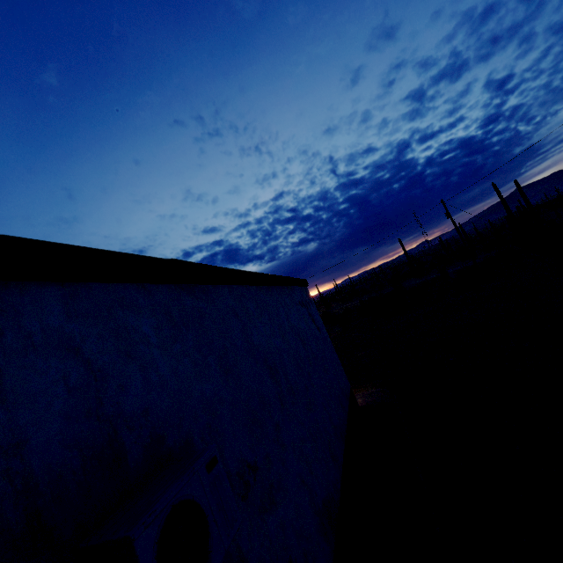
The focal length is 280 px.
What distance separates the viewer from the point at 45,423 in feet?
5.01

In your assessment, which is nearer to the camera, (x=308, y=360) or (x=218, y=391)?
(x=218, y=391)

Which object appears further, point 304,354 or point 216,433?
point 304,354

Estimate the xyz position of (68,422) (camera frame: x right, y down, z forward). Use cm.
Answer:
(-123, 82, 163)

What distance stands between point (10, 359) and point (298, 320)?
20.6 feet

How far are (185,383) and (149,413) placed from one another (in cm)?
49

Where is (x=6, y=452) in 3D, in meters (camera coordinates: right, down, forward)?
(-1.31, 0.82, 1.34)

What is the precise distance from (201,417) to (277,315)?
3500 mm

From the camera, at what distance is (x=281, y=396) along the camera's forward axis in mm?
4441

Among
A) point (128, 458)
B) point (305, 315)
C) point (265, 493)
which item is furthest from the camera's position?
point (305, 315)

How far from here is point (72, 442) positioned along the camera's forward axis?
5.26 ft

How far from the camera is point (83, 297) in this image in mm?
2047

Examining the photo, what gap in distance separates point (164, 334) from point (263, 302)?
2999 millimetres

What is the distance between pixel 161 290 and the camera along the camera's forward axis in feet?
9.45

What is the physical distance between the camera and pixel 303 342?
702 centimetres

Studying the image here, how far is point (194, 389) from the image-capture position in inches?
107

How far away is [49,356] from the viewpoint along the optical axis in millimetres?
1685

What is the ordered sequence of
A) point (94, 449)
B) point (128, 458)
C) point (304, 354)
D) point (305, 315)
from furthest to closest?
point (305, 315)
point (304, 354)
point (128, 458)
point (94, 449)

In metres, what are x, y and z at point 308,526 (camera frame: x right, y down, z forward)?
(0.34, 3.08, 3.54)

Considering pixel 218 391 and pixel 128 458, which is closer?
pixel 128 458

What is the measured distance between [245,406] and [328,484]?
256 centimetres

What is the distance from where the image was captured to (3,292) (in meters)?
1.61

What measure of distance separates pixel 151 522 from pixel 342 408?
23.6 feet
